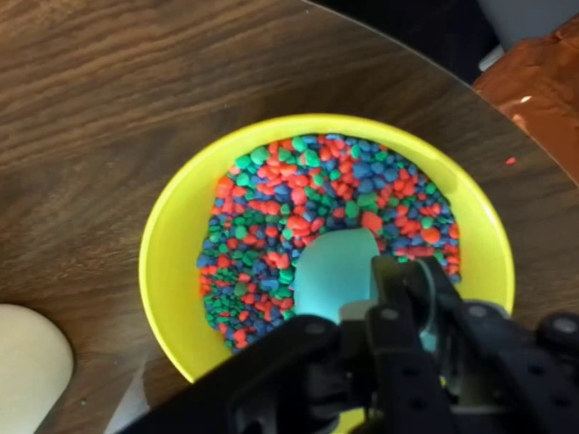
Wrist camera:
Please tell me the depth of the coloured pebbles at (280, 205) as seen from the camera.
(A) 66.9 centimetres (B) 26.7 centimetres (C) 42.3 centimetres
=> B
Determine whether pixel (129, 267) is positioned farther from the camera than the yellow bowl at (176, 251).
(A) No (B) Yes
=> B
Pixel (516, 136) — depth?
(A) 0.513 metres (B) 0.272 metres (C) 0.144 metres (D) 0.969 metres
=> B
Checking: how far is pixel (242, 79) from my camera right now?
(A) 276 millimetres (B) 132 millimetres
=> A
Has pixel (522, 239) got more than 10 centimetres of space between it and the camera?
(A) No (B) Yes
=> B
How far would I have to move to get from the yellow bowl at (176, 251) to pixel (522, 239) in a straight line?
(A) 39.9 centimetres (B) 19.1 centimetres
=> B
